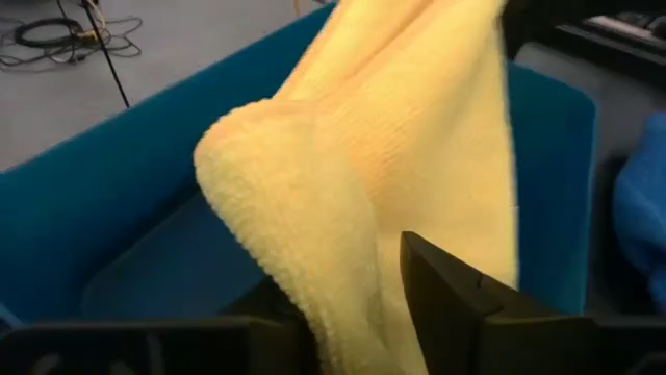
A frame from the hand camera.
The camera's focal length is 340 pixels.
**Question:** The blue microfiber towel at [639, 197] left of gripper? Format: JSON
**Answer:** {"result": false}

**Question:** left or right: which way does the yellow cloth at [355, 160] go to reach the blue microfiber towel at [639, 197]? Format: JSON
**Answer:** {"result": "right"}

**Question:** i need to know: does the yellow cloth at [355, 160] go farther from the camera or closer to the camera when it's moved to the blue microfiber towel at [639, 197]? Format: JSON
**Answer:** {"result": "farther"}

